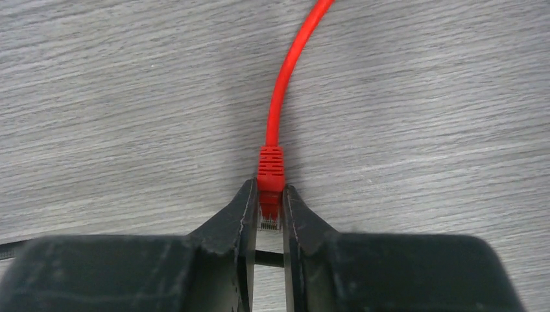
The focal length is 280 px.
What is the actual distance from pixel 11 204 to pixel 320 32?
195 mm

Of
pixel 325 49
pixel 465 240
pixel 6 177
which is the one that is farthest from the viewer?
pixel 6 177

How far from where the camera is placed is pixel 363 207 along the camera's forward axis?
15.4 cm

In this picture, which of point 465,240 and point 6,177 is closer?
point 465,240

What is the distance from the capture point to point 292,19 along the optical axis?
13.2 cm

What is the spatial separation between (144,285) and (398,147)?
140 millimetres

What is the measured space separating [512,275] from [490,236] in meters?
0.030

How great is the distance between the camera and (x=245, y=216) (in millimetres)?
95

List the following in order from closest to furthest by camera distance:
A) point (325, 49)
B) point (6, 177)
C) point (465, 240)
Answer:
point (465, 240) → point (325, 49) → point (6, 177)

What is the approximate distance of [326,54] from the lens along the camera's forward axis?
13.6cm

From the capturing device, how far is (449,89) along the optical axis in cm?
13.8

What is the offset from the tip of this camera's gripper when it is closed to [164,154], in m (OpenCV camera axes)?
(-0.057, -0.018, 0.001)

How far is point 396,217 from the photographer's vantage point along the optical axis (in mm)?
155

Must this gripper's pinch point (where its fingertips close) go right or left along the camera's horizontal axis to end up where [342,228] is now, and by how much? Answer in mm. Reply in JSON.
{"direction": "right", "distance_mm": 40}

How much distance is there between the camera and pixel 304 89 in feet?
0.459

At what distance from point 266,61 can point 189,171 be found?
0.071 m

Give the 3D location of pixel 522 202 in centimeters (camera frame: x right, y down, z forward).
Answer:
(13.4, 2.5, 15.1)

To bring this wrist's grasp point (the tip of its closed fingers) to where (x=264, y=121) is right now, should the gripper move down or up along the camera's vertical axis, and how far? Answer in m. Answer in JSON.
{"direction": "up", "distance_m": 0.035}

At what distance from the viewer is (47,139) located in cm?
15.0

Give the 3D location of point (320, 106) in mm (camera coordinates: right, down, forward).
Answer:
(22, -25, 142)

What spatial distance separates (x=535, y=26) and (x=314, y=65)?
104mm

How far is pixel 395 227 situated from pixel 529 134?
82mm

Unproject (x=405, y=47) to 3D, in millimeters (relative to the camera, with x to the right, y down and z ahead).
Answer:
(62, -53, 134)

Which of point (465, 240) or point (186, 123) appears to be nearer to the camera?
point (465, 240)

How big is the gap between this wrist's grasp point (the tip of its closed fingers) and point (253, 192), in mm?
26

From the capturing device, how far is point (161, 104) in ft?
0.472

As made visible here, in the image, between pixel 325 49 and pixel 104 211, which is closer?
pixel 325 49
